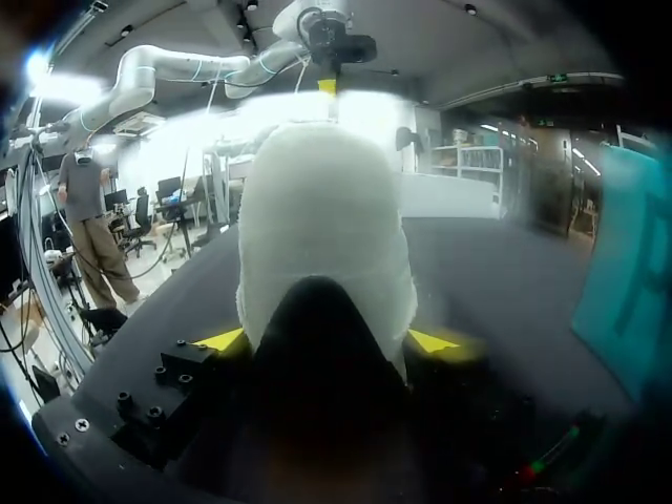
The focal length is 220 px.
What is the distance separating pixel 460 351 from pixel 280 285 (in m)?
0.077

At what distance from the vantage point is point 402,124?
13.439 feet

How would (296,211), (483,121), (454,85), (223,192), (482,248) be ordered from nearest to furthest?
(296,211) → (482,248) → (223,192) → (454,85) → (483,121)

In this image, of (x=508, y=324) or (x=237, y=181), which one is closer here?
(x=508, y=324)

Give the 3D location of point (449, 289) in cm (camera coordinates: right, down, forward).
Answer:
(11.3, 3.2, 18.4)

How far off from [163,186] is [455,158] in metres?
6.231

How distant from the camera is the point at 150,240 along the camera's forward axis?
2.954 metres

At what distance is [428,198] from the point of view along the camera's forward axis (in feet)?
1.510

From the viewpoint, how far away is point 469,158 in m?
3.134

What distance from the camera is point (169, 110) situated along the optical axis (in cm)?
315.1

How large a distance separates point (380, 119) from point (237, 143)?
11.844 feet

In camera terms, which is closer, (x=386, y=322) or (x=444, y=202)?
(x=386, y=322)

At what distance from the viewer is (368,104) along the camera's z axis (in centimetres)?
386.7

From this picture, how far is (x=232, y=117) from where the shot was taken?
350.1cm

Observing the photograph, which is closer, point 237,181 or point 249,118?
point 249,118

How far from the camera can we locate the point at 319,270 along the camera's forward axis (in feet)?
0.236

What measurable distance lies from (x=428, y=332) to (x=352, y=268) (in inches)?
3.85

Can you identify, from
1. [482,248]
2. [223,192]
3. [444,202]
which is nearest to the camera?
[482,248]

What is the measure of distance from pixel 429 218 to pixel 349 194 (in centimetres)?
44.8

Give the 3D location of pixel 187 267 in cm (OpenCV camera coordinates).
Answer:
(-19.7, 1.7, 26.4)

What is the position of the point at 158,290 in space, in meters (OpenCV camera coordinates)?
(-0.203, 0.042, 0.204)

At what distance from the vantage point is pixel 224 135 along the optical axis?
1650mm

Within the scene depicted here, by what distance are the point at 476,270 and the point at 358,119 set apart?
4.741 metres
